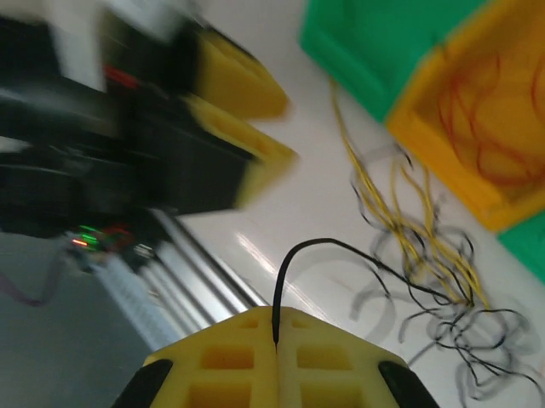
the orange bin at pixel 476,200 depth from viewpoint (mm): 247
the surface at 414,243 depth from viewpoint (mm): 295
the surface at 241,239 depth from viewpoint (mm): 364
the surface at 269,93 depth from viewpoint (mm): 199
